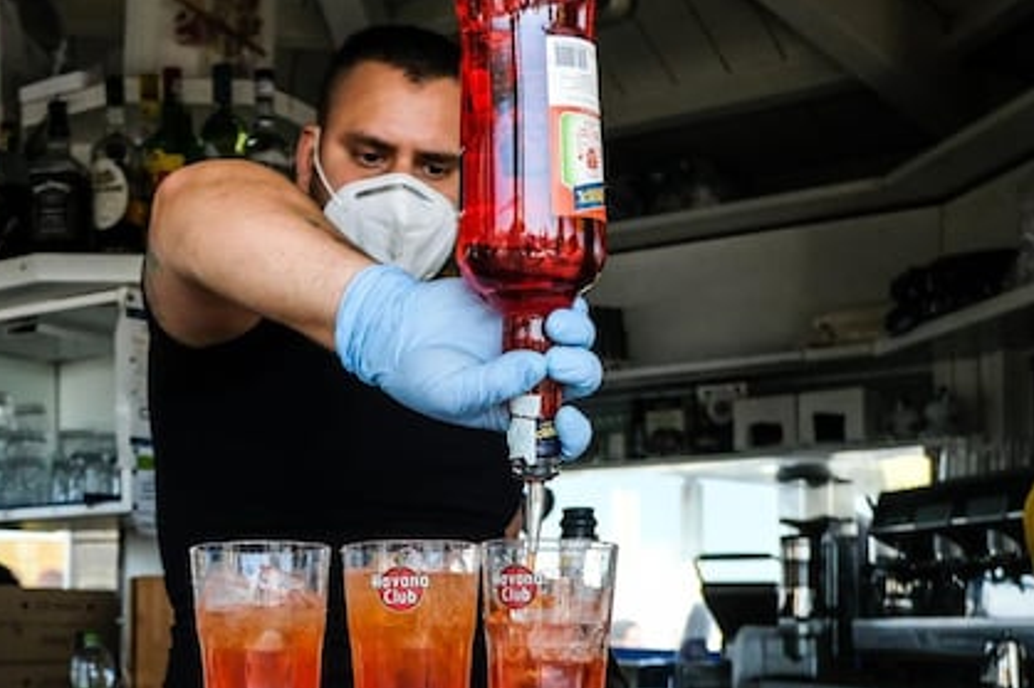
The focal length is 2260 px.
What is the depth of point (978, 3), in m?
4.219
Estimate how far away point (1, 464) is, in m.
3.727
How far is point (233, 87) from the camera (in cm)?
348.3
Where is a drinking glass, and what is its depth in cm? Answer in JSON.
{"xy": [260, 639], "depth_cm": 135.2}
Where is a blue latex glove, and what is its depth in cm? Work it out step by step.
Pixel: (458, 352)
Opposite edges: (337, 315), (594, 389)
Size in pixels = sqrt((594 - 337)^2 + (389 - 315)^2) = 267 px
Physical size ≈ 16.9 cm
Depth = focal length * physical size / size in pixels = 2260 * 16.9 / 267 = 143.0 cm
